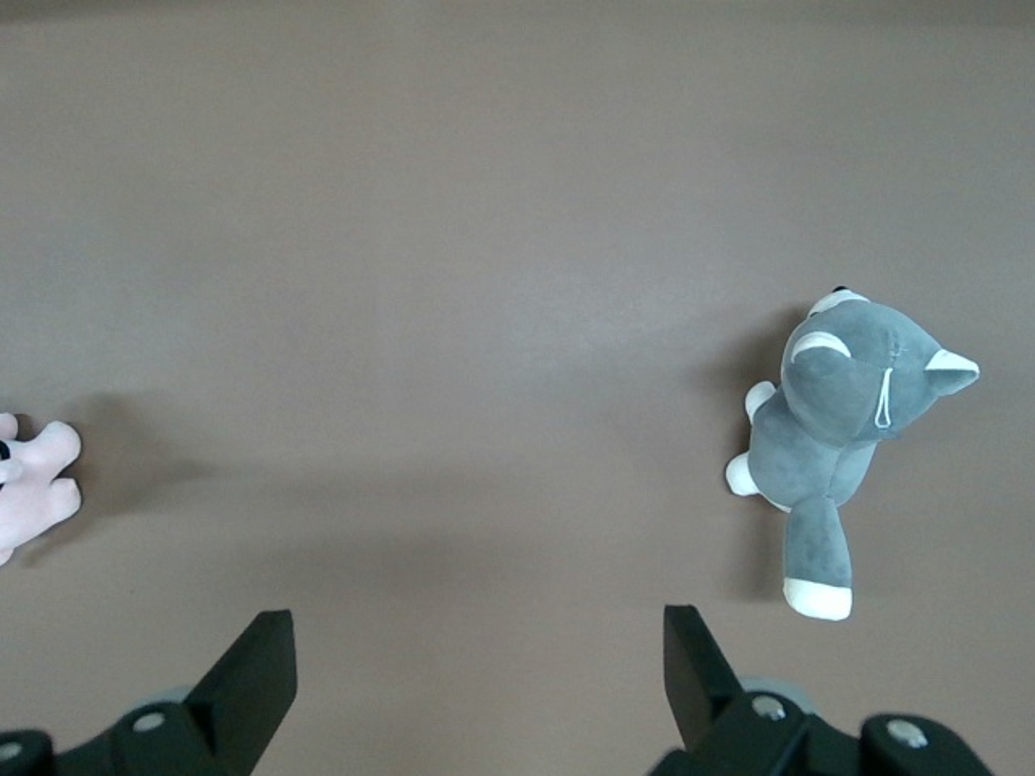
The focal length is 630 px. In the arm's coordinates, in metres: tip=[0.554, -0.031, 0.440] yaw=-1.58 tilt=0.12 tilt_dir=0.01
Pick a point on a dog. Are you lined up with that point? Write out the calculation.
Dog: pixel (849, 413)
Where the gripper would land: (507, 453)
Offset right in the picture ≈ 0.267 m
Offset up in the picture ≈ 0.041 m
Picture right, in the arm's axes = (cos(yaw), sin(yaw)) = (cos(-1.58), sin(-1.58)) = (-0.009, -1.000)
Picture up, in the arm's axes = (-sin(yaw), cos(yaw)) = (1.000, -0.009)
Move = offset right × picture right + offset up × picture up = 0.267 × (-0.009, -1.000) + 0.041 × (1.000, -0.009) = (0.039, -0.267) m
New position = tip + move = (0.554, -0.031) + (0.039, -0.267) = (0.593, -0.298) m
Length of the move = √(0.039² + (-0.267)²) = 0.270 m
Lined up (within 0.02 m)? 0.270 ≥ 0.02, so no
